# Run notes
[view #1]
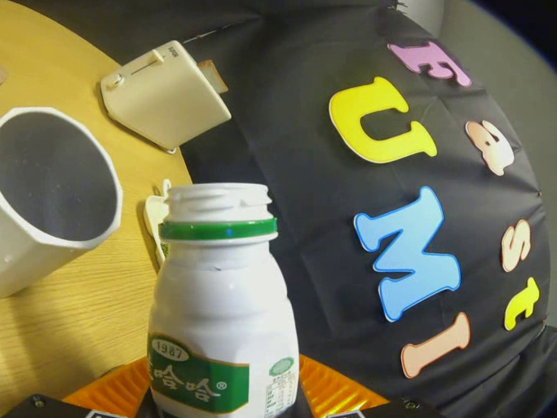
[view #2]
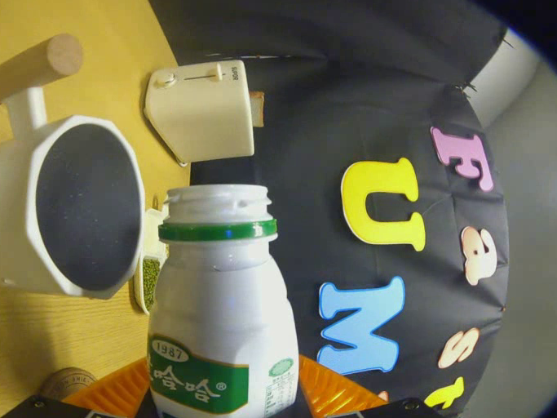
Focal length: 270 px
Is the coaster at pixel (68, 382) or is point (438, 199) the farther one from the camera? point (438, 199)
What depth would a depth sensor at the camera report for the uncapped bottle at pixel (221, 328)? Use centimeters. 6.8
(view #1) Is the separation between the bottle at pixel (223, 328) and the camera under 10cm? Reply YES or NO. YES
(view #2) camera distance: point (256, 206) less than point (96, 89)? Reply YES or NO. YES
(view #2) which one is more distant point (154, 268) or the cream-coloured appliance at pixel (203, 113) cream-coloured appliance at pixel (203, 113)
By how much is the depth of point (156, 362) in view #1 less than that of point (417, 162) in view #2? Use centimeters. 82.8
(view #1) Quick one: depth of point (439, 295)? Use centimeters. 66.7
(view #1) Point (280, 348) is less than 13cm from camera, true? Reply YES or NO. YES
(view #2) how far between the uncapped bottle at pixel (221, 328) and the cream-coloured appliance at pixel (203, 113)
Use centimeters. 45.7
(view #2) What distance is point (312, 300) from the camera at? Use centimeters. 69.0
